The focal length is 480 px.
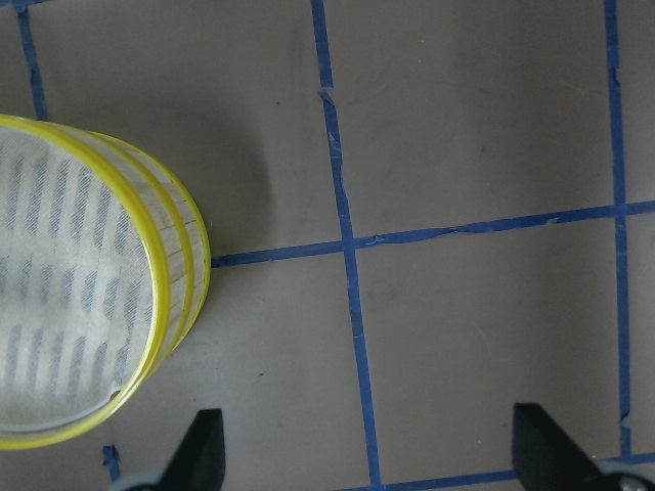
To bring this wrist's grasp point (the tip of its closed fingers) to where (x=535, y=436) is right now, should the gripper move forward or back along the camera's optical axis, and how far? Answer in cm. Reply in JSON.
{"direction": "back", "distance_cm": 3.1}

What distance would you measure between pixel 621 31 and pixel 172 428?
527 mm

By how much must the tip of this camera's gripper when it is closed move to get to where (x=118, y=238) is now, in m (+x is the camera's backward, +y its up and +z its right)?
(-0.170, 0.062, -0.159)

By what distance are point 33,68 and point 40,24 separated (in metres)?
0.037

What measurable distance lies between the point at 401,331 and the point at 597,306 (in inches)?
6.94

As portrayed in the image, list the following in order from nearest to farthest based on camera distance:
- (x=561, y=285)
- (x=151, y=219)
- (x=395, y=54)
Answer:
(x=151, y=219)
(x=395, y=54)
(x=561, y=285)

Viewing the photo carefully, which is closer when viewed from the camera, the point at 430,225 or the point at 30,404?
the point at 30,404

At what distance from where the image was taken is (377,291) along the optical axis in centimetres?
42.6

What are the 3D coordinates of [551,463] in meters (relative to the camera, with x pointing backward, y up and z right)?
(-0.120, -0.055, 0.056)

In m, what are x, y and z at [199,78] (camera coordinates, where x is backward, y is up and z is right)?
(-0.401, 0.141, -0.110)

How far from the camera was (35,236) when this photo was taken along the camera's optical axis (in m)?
0.332

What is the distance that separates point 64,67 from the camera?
40.0 centimetres

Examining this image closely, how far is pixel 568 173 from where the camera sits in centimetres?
40.7

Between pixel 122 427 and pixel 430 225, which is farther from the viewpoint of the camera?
pixel 122 427

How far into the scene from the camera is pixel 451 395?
44.0cm

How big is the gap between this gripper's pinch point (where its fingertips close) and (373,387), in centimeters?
29.1

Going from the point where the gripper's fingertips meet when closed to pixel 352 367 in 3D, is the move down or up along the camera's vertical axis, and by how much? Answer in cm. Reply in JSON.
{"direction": "down", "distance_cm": 5.5}

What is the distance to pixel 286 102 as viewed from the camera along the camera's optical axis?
403 mm

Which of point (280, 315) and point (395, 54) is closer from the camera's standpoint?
point (395, 54)

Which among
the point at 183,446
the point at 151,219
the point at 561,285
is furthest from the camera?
the point at 561,285

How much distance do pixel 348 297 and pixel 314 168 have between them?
0.118 metres

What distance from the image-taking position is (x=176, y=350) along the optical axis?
43.7 centimetres

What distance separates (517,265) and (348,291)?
0.493 ft

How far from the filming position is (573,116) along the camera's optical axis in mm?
401

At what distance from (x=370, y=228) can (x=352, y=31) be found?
16.5cm

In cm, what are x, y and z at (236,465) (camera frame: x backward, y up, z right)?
(-45.3, -21.0, -8.8)

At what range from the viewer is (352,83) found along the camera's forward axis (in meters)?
0.400
